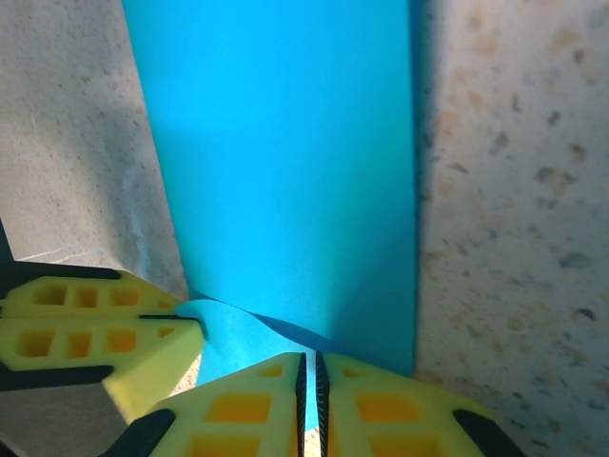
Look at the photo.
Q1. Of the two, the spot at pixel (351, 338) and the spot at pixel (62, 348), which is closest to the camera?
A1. The spot at pixel (351, 338) is closer to the camera.

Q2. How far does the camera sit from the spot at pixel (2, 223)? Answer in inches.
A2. The depth is 20.4 inches.

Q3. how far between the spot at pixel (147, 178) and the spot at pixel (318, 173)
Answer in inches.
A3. Looks like 3.7 inches.

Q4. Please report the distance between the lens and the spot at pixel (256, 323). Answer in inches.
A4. 4.7 inches from the camera.

